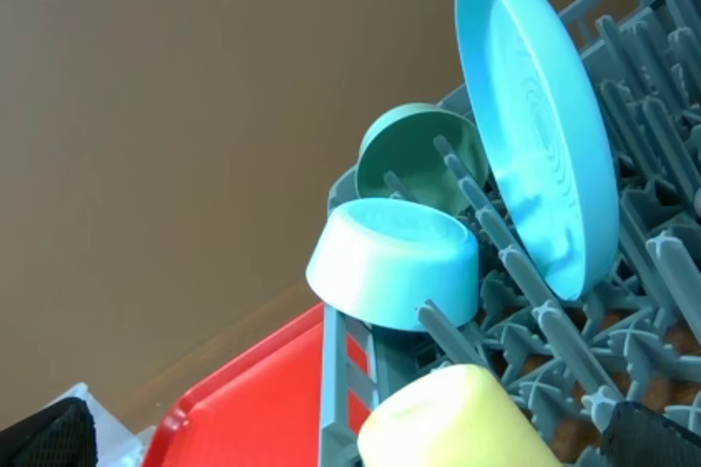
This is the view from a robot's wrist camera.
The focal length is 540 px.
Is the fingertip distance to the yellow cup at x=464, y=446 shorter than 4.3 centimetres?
no

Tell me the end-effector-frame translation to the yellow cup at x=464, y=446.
3.8 centimetres to the right / 6.9 centimetres down / 6.1 centimetres forward

